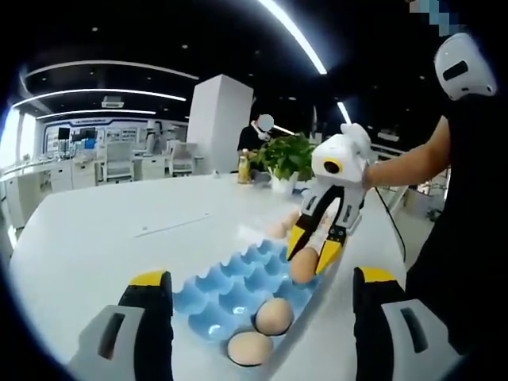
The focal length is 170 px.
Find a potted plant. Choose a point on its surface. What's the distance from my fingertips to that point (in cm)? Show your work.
Where the fingertips would meet: at (256, 258), depth ≈ 12.4 cm
Potted plant: at (286, 155), depth ≈ 79.5 cm
Forward = object depth - fingertip depth = 79.5 - 12.4 = 67.1 cm
Right of the fingertips ≈ 13.5 cm
Down from the fingertips ≈ -23.5 cm
Distance = √(forward² + right² + down²) = √(67.1² + 13.5² + (-23.5)²) = 72.4 cm
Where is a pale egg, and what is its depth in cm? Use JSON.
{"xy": [274, 317], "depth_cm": 14.3}
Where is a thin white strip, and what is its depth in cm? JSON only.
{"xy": [173, 71], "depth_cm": 262.8}
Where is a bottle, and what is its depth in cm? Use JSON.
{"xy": [244, 166], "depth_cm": 101.5}
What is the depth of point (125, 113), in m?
3.892
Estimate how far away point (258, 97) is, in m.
4.013
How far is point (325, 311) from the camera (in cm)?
19.5
